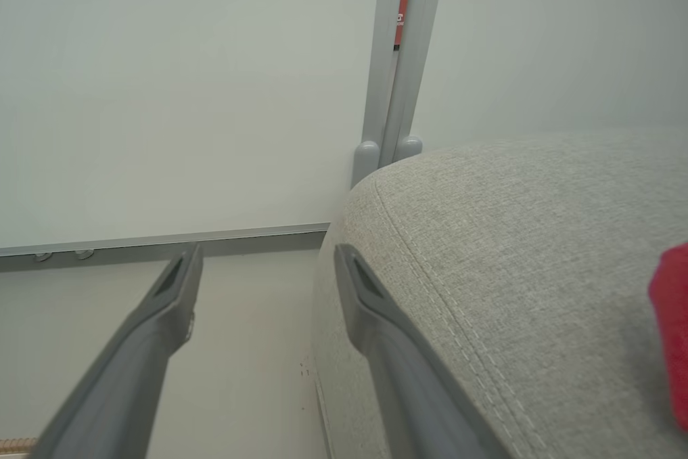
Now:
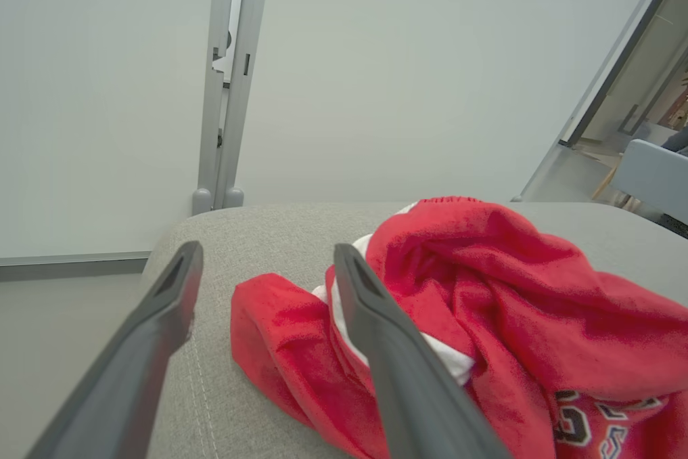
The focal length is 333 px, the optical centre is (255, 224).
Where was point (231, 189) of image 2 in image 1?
[404, 140]
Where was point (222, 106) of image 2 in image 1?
[397, 22]
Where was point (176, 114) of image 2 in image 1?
[337, 42]
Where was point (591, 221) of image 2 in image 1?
out of view
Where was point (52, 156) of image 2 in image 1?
[195, 119]
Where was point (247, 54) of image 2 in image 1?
out of view
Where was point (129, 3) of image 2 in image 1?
out of view
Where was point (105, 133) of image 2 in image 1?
[251, 82]
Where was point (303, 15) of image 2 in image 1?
out of view
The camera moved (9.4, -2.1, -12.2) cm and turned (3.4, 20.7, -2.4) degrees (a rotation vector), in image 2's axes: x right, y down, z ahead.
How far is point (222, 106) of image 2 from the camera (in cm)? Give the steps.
Match in image 1: (397, 22)
Lens distortion: small
With the camera's turn undone = (397, 22) rotated by (-3.4, -20.7, 2.4) degrees = (274, 66)
Shift in x = 274 - 222 = 52 px
Pixels from centre = 274 - 255 = 19 px
Depth = (focal length * move right - pixels from centre * move ahead) / shift = (333 * 9.4 - 19 * (-12.2)) / 52 = (3130.2 - (-231.8)) / 52 = 3362 / 52 = 64.7 cm
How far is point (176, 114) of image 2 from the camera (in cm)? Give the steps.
Match in image 1: (337, 42)
Lens distortion: small
With the camera's turn undone = (337, 42) rotated by (-3.4, -20.7, 2.4) degrees = (221, 72)
Shift in x = 221 - 176 = 45 px
Pixels from centre = 221 - 255 = -34 px
Depth = (focal length * move right - pixels from centre * move ahead) / shift = (333 * 9.4 - (-34) * (-12.2)) / 45 = (3130.2 - 414.8) / 45 = 2715.4 / 45 = 60.3 cm
